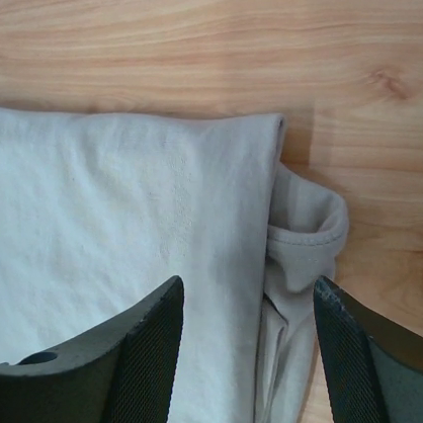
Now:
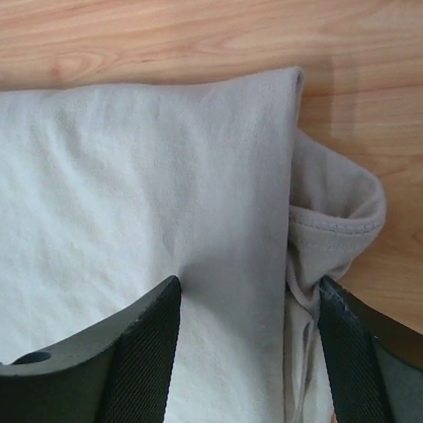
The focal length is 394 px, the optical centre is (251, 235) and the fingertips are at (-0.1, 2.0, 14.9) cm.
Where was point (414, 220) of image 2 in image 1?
[381, 280]
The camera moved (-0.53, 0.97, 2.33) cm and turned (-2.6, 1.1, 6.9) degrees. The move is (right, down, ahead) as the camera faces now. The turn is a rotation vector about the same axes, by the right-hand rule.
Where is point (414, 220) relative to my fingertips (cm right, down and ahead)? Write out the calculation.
In image 1: (381, 280)
Lens distortion: small
Corrected for the turn = (381, 280) rotated by (2.6, -1.1, -6.9) degrees = (376, 246)
Parallax in x = 376 - 414 = -38 px
Pixels from centre = 376 - 251 = 125 px
Depth = (focal length * move right - pixels from centre * move ahead) / parallax = (394 * (-0.53) - 125 * 2.33) / (-38) = (-208.82 - 291.25) / (-38) = -500.07 / (-38) = 13.2 cm
Right of the camera = (x - centre x) * depth / focal length = (414 - 251) * 13.2 / 394 = 5.5 cm
Down from the camera = (y - centre y) * depth / focal length = (220 - 235) * 13.2 / 394 = -0.5 cm
From the fingertips = (right, down, depth) - fingertips = (5.5, -0.5, 13.2) - (-0.1, 2.0, 14.9) = (5.6, -2.5, -1.7) cm
If I closed now, would that point be between the fingertips? no
